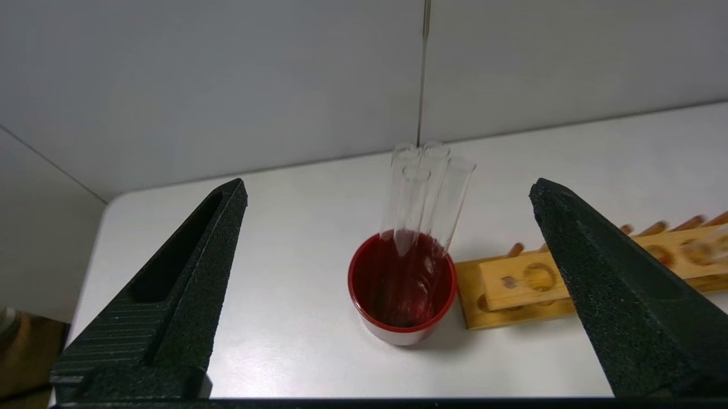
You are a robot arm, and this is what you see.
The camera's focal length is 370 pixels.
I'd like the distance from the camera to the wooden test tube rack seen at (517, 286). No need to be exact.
27 centimetres
